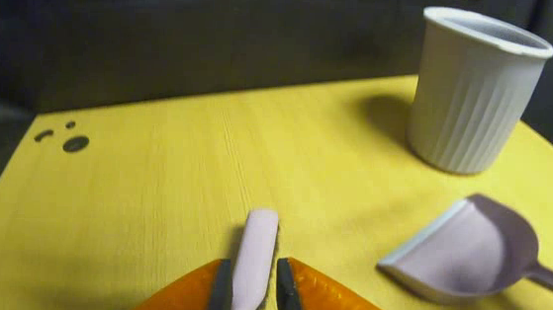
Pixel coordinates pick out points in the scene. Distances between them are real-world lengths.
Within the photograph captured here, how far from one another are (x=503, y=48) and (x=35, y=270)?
0.68m

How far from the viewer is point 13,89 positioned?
43.5cm

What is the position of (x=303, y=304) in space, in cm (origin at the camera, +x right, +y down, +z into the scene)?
(1.1, 6.6, 10.9)

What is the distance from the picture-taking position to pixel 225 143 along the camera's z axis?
1.802ft

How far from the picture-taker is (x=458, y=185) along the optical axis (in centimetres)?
46.5

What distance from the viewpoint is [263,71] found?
1.803 feet

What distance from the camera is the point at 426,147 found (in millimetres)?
494

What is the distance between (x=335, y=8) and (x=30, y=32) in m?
0.52

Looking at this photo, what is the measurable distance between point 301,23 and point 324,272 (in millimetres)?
426

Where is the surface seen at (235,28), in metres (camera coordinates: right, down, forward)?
(-0.061, -0.226, 0.457)

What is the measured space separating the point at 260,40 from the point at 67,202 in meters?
0.43

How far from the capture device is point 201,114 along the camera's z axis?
2.038 feet

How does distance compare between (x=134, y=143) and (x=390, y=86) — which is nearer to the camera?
(x=134, y=143)

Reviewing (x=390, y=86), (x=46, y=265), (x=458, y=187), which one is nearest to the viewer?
(x=46, y=265)

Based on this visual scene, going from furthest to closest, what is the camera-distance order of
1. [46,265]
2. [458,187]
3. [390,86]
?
1. [390,86]
2. [458,187]
3. [46,265]

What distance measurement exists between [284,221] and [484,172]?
37.4 centimetres

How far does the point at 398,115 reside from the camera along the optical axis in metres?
0.64

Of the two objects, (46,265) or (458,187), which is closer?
(46,265)

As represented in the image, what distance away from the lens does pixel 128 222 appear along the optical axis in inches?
15.51

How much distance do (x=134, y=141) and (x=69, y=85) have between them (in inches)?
6.82

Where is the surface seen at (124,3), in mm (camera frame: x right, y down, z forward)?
(-221, -249, 374)

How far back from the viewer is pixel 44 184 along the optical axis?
1.407ft
